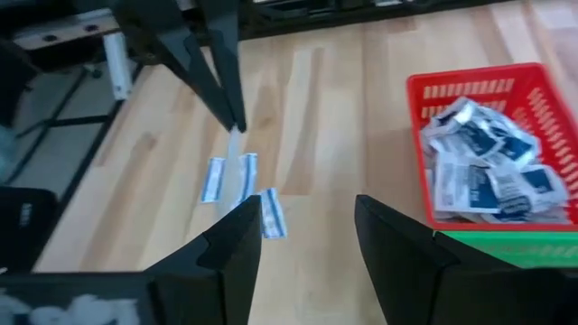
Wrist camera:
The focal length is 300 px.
Input: Along the approach axis only, how far from the fingertips to the red bin located at (492, 143)?
Output: 122 mm
Input: Sideways move to line up with the red bin located at (492, 143), please.
Output: 149 mm to the right
